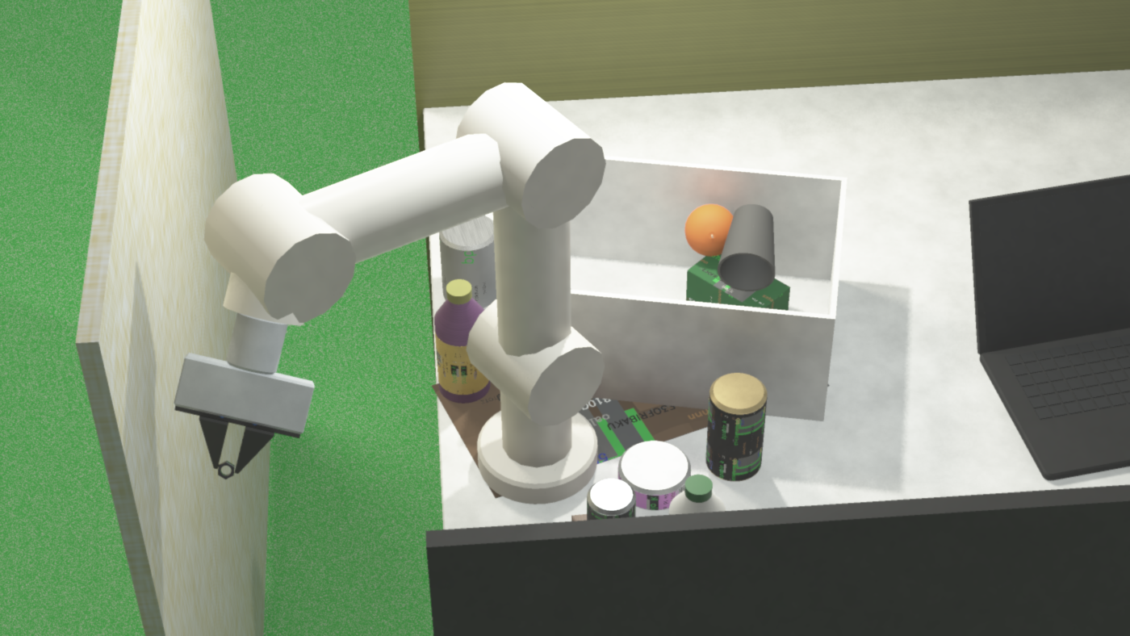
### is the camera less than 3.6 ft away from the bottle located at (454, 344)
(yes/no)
No

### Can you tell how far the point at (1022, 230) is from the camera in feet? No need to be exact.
8 ft

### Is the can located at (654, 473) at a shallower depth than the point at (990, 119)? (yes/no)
Yes

